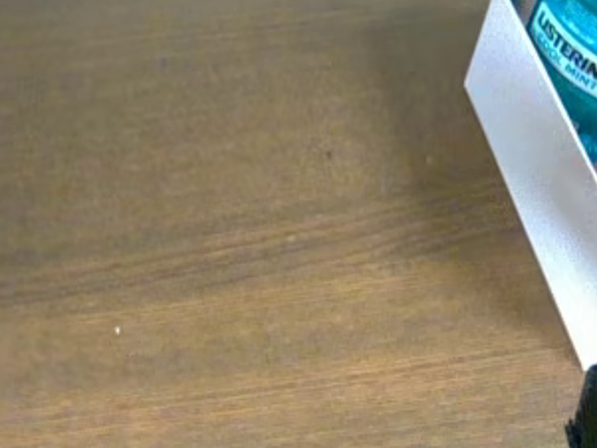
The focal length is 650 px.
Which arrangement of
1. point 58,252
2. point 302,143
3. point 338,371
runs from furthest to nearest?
point 302,143
point 58,252
point 338,371

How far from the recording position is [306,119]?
41.4 centimetres

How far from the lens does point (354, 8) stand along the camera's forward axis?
17.79 inches

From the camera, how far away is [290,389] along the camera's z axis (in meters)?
0.34

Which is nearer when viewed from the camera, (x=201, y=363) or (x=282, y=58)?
(x=201, y=363)

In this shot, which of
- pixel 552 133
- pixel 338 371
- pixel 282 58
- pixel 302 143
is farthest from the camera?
pixel 282 58

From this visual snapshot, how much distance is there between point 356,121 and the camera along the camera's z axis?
0.41m

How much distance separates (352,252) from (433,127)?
100 mm

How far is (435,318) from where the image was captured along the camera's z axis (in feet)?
1.18

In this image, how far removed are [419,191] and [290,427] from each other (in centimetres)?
15.5

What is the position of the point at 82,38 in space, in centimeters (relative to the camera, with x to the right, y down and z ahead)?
(-15.5, -13.3, 44.7)

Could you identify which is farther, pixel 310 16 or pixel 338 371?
pixel 310 16

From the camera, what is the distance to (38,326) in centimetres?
36.1

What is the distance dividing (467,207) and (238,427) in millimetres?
180

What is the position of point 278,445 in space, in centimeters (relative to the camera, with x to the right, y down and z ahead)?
(-1.0, 11.1, 33.3)

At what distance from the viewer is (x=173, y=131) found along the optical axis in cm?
41.3

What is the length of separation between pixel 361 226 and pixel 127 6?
0.793 ft

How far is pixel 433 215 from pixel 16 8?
1.107 ft

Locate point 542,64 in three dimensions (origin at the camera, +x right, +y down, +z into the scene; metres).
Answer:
(0.119, -0.078, 0.315)

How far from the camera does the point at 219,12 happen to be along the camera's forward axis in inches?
17.86

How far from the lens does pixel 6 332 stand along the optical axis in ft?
1.18

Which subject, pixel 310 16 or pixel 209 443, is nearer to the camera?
pixel 209 443

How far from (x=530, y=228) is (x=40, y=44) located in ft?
1.15
